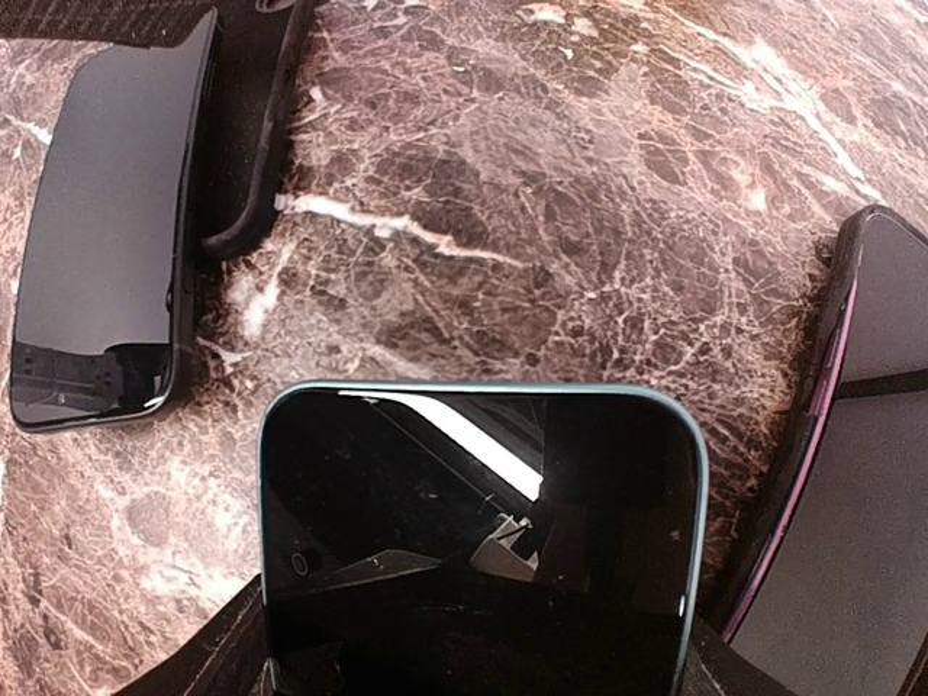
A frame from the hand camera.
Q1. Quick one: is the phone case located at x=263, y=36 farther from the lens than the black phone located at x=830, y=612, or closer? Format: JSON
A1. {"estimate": "farther"}

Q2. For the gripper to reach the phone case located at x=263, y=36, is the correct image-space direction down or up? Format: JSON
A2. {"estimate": "up"}

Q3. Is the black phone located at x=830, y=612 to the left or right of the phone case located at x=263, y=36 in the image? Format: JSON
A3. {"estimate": "right"}

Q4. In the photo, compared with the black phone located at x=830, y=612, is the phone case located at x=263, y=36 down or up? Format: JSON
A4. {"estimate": "up"}

